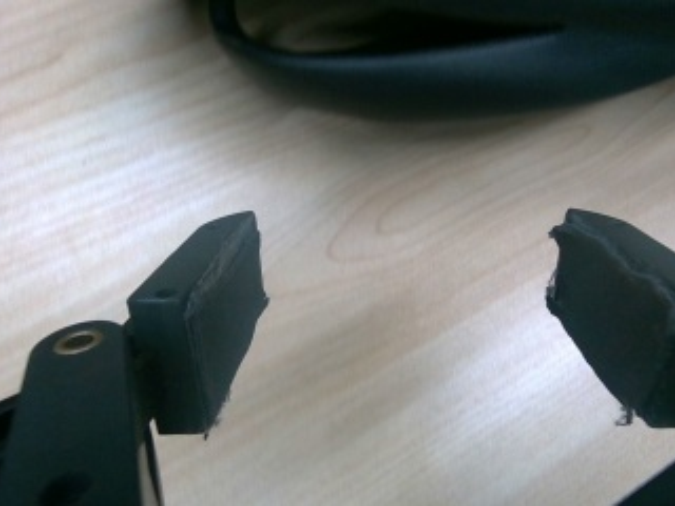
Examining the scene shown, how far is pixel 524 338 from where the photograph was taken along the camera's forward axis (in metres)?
0.169

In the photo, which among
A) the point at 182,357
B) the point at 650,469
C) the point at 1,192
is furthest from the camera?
the point at 1,192

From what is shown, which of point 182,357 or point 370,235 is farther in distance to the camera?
point 370,235

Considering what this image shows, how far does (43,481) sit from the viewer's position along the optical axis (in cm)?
5.2

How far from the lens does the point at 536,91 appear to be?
13.2 centimetres

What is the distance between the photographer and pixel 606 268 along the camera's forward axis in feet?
0.275

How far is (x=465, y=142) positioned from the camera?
189 millimetres

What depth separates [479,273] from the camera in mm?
175

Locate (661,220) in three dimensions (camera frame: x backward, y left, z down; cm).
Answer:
(-17.9, -13.6, -1.4)

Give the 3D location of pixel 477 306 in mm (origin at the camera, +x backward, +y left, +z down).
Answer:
(-172, -54, 21)

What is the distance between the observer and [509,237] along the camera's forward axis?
0.585 feet

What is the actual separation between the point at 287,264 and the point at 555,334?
4.18 inches

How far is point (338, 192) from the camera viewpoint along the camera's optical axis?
184mm

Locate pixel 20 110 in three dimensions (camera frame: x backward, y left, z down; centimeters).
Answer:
(-19.4, 12.7, -5.7)

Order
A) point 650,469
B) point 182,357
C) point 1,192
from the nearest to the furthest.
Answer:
1. point 182,357
2. point 650,469
3. point 1,192

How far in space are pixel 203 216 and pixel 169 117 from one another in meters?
0.046

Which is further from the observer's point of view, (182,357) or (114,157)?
(114,157)

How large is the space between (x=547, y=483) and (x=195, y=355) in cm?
14.2

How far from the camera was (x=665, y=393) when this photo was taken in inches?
2.81

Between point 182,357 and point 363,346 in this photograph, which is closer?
point 182,357

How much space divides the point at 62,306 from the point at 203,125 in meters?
0.087

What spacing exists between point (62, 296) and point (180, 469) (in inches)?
3.00

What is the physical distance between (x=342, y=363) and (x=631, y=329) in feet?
0.351
